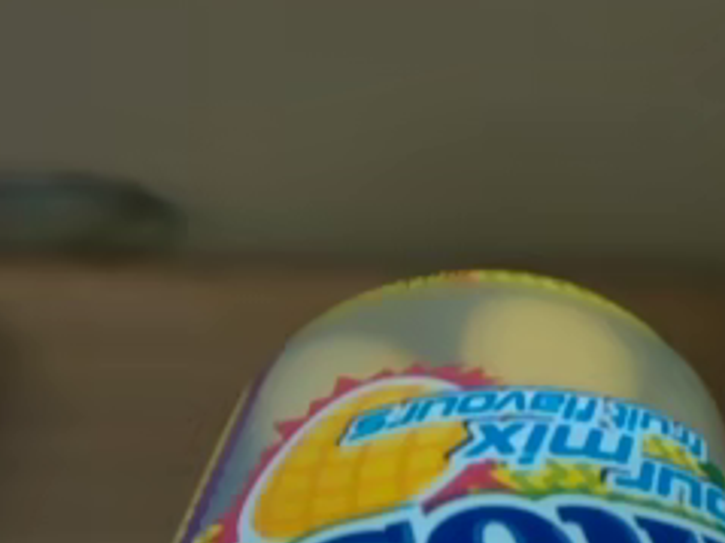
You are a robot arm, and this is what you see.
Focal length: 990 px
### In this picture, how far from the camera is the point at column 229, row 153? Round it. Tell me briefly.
Looking through the camera, the point at column 229, row 153 is about 0.34 m away.

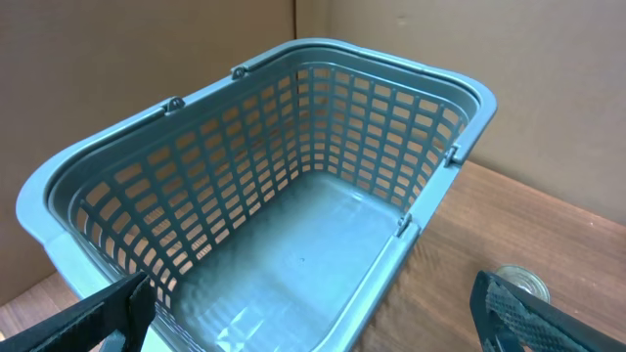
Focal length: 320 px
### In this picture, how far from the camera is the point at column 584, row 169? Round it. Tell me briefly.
Looking through the camera, the point at column 584, row 169 is about 0.59 m away.

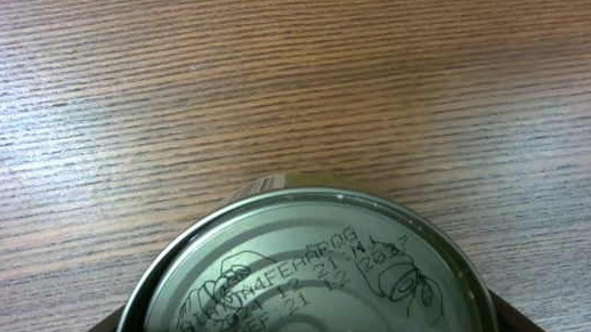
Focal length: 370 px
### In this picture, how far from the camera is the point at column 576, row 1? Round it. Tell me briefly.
Looking through the camera, the point at column 576, row 1 is about 0.14 m away.

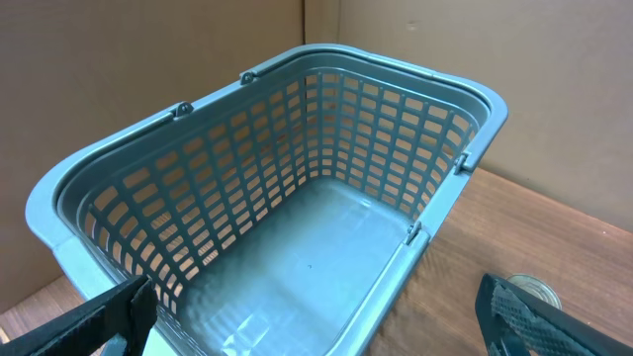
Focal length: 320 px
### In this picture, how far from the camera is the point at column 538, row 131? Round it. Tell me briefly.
Looking through the camera, the point at column 538, row 131 is about 0.61 m away.

